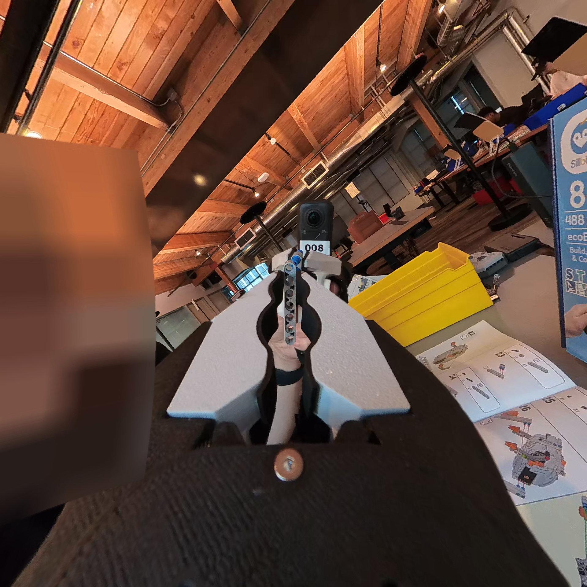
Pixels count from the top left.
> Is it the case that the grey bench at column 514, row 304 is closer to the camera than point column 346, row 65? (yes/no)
Yes
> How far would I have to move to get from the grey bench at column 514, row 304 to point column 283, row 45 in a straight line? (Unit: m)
3.225 m
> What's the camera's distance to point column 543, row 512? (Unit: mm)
180 mm
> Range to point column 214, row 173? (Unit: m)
3.025 m
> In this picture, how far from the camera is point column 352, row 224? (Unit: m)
2.886 m
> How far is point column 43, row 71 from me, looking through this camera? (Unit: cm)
159.9 cm
